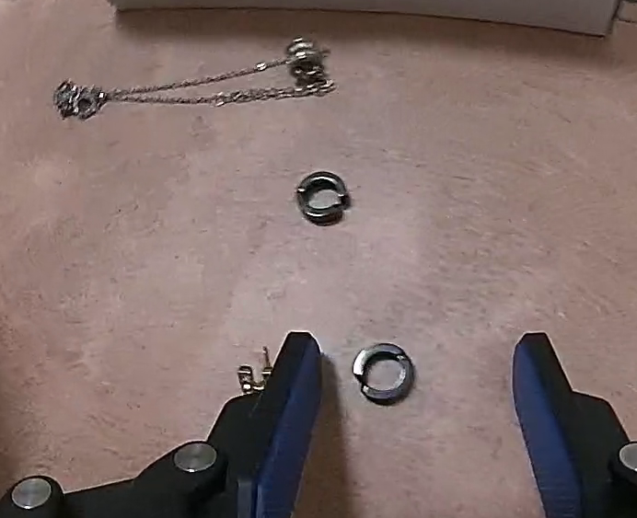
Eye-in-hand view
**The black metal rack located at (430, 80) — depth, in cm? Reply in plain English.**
This photo doesn't show any black metal rack.

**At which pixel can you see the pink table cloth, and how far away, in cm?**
(605, 224), 13.3 centimeters

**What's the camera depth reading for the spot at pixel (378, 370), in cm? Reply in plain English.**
It's 13.1 centimeters away.

